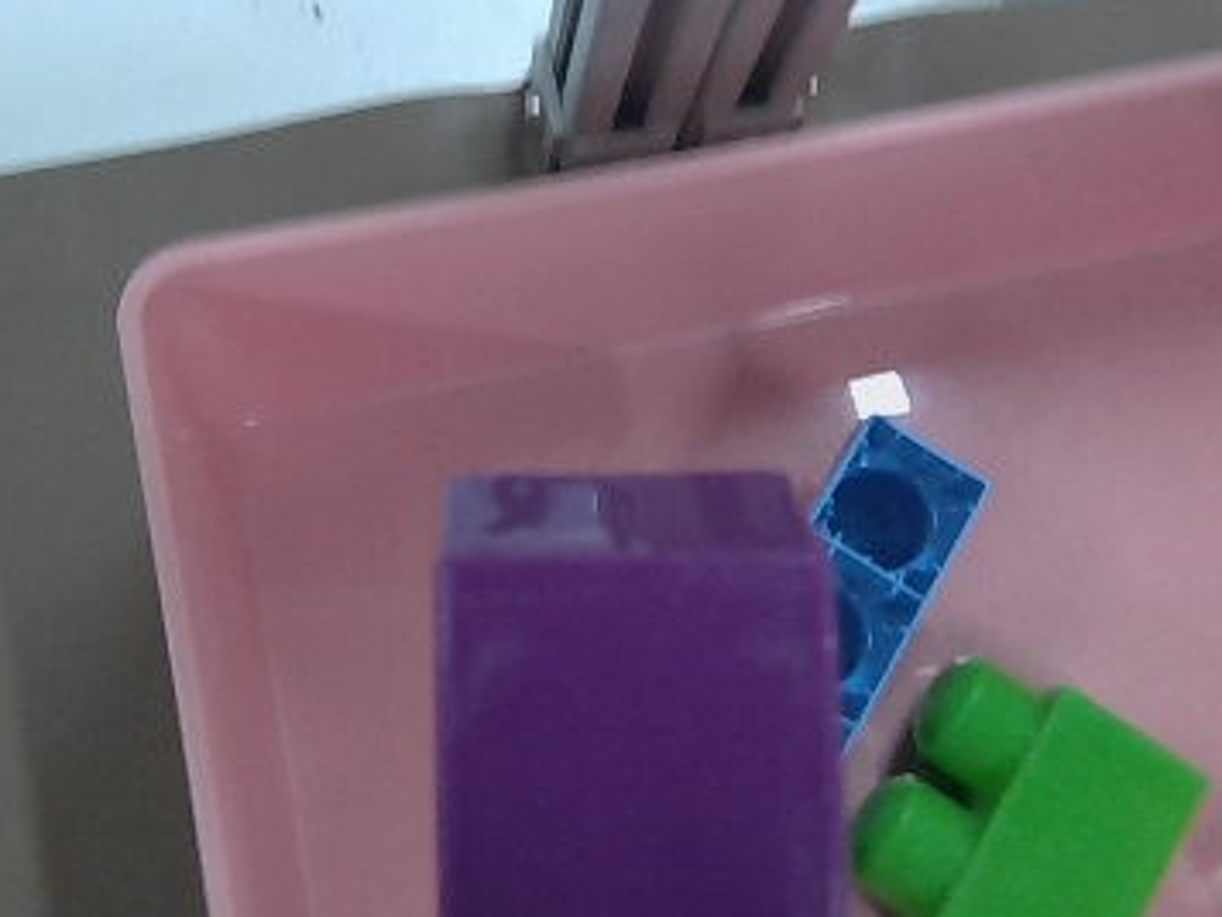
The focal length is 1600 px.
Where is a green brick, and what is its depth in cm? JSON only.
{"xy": [1041, 819], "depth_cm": 32.2}
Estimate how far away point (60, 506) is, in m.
0.371
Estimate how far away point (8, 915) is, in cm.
33.8
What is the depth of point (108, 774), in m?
0.349
